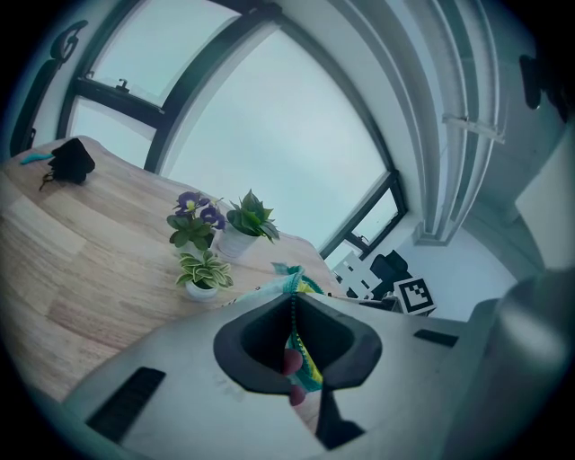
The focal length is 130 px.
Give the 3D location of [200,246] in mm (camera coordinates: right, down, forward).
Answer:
(-157, 32, 211)

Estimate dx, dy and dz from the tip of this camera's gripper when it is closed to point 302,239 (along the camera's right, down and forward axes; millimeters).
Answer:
(67, 17, 729)

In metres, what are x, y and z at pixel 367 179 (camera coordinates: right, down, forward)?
(0.774, -0.490, 1.203)

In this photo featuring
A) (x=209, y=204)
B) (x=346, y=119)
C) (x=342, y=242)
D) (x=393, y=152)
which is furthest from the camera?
(x=342, y=242)

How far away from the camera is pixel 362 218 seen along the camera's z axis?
1381 mm

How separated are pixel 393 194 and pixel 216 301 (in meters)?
1.923

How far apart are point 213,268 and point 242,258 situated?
170 millimetres

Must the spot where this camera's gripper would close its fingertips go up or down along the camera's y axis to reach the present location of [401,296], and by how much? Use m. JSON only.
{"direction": "down", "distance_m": 0.058}

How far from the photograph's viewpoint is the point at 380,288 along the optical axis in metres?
1.440

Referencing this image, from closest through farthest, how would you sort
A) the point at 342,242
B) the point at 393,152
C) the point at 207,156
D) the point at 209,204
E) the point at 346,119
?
the point at 209,204, the point at 207,156, the point at 346,119, the point at 393,152, the point at 342,242

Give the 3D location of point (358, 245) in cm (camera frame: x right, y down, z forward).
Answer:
(96.3, 24.7, 177.5)

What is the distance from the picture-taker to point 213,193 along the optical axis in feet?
2.680

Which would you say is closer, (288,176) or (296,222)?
(288,176)

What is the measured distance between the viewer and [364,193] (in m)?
1.301

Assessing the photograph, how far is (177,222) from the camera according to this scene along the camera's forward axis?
0.183 m

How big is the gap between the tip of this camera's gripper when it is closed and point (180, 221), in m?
0.211

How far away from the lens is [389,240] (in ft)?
5.865

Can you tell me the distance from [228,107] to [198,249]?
0.804 m

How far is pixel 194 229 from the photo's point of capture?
0.197 m

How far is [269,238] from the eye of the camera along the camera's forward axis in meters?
0.322

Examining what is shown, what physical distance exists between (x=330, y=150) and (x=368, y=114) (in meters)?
0.426

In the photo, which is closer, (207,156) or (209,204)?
(209,204)

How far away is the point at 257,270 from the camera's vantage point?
0.377m

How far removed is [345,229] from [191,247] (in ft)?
4.679

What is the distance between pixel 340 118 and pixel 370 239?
1699 mm

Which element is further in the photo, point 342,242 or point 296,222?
point 342,242

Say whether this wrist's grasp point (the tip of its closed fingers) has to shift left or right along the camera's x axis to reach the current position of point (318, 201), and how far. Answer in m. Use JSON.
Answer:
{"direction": "right", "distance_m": 0.241}
